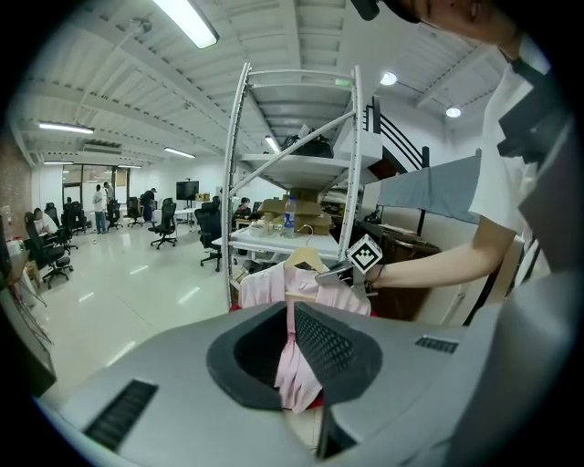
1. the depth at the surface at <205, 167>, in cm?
around 458.4 cm
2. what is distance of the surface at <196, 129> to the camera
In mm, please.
around 2846 mm
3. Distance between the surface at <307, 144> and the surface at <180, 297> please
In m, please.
around 2.372 m
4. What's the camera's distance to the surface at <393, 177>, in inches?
around 76.0 in
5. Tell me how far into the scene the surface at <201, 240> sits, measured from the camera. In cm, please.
around 226.9 cm
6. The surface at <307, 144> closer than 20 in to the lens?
no
